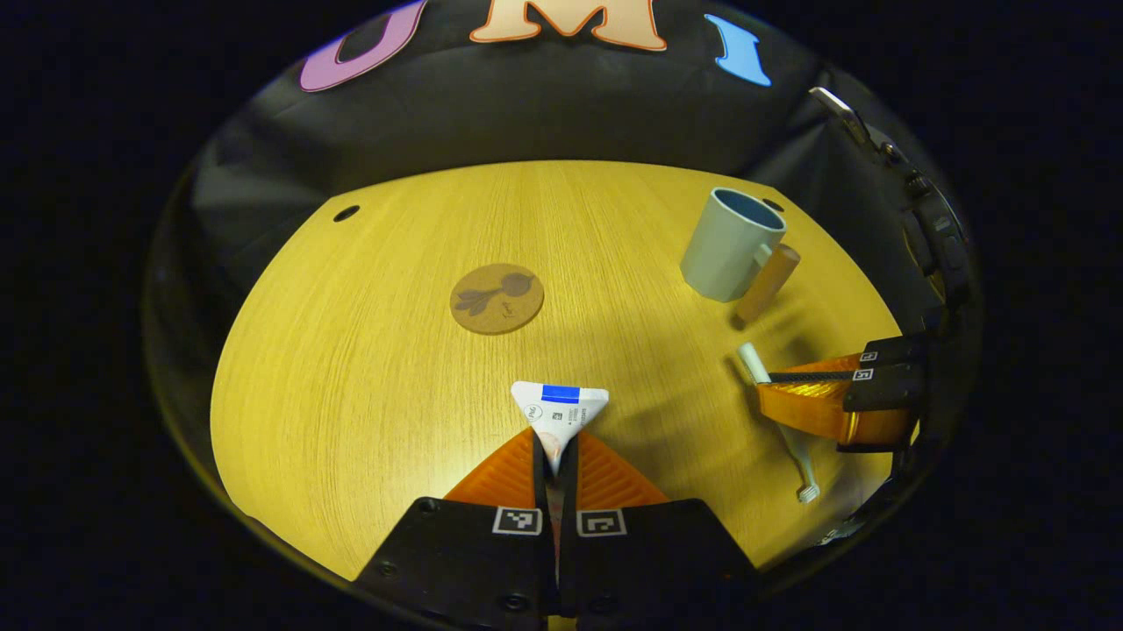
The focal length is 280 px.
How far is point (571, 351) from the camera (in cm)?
18.8
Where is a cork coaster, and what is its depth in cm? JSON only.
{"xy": [497, 298], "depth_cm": 21.3}
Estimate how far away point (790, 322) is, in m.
0.21
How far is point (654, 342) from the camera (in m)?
0.19
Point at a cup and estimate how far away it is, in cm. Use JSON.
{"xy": [728, 244], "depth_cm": 17.3}
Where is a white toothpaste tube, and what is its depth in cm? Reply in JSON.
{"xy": [558, 408], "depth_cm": 13.0}
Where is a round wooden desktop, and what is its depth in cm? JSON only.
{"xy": [369, 368], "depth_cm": 17.4}
